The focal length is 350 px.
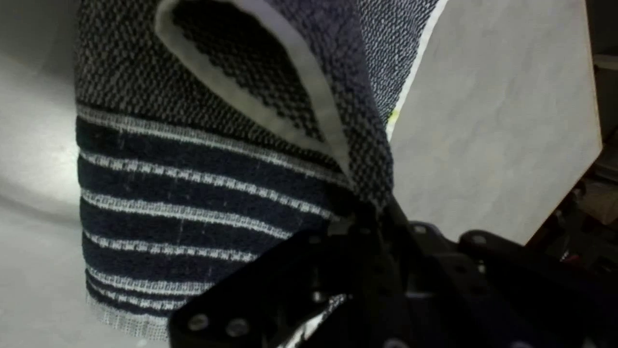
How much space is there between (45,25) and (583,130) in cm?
59.1

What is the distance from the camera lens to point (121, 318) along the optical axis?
158mm

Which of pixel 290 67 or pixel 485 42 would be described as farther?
pixel 485 42

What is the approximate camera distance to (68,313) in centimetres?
23.0

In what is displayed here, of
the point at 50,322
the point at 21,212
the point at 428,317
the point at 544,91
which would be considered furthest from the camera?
the point at 544,91

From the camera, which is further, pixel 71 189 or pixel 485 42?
pixel 485 42

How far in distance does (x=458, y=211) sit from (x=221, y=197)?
0.341 m

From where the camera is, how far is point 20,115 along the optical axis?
0.174 m

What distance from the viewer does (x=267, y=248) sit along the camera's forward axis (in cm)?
16.3

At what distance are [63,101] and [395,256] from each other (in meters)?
0.179

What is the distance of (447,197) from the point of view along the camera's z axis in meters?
0.391

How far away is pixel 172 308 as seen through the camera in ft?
0.524

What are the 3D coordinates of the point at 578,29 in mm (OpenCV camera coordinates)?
(290, -158, 384)

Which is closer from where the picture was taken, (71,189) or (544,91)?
(71,189)

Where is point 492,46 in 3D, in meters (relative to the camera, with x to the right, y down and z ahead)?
(0.167, -0.119, 0.326)

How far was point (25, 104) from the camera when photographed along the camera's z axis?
0.174 metres

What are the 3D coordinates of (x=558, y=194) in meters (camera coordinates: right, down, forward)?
(0.371, 0.028, 0.530)

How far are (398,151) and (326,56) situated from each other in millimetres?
217

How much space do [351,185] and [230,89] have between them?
59mm

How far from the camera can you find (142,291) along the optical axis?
15.3 cm

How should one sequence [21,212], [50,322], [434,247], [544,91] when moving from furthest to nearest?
[544,91]
[50,322]
[21,212]
[434,247]

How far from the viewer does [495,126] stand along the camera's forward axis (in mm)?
382

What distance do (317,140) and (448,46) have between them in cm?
22.0
